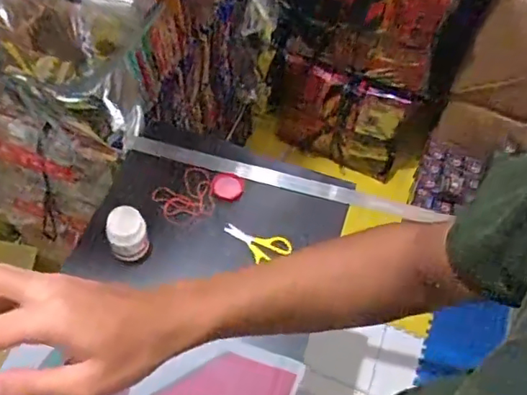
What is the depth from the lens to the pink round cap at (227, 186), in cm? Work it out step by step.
Opposite edges: (211, 187), (244, 187)
Real size across the line of sight ≈ 5.8 cm
Apparent size = 244 - 211 = 33 px
Focal length ≈ 550 px
Distance from the camera = focal length × real size / apparent size = 550 × 5.8 / 33 = 96.7 cm
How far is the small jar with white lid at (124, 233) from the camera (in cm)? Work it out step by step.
Opposite edges: (127, 205), (127, 261)
Real size across the line of sight ≈ 8.7 cm
Apparent size = 261 - 205 = 56 px
Distance from the camera = focal length × real size / apparent size = 550 × 8.7 / 56 = 85.4 cm
